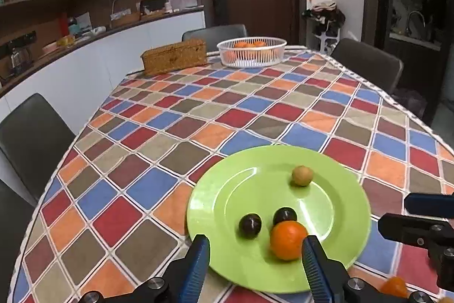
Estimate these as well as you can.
How wide must the gripper open to fit around the dark round fruit at (251,224) (millimeters)? No need to be exact.
24mm
From where this photo was taken, how far away is the green plate at (251,182) (millimeters)? No need to be exact.
312mm
What's the as-the-crow-flies distance from the dark round fruit at (251,224) to the green plate at (251,182) (millimeters)? No need to be exact.
84mm
